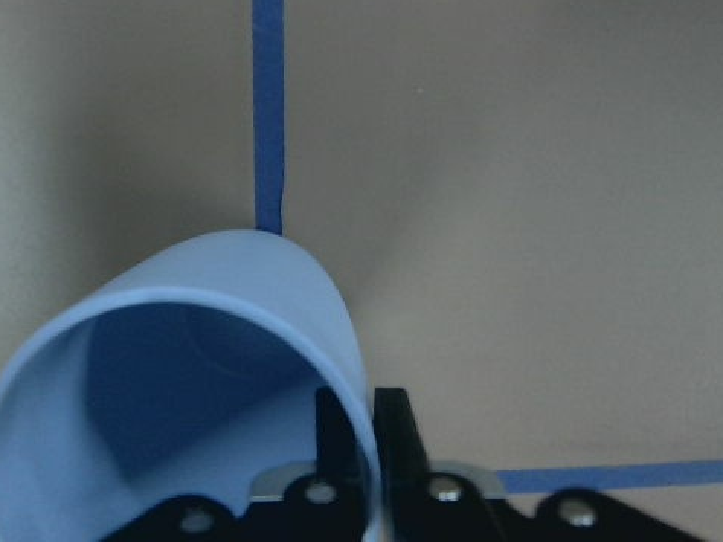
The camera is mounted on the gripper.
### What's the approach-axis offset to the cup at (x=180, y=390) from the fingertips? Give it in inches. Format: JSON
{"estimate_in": 2}

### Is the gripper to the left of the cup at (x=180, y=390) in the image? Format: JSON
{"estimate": false}

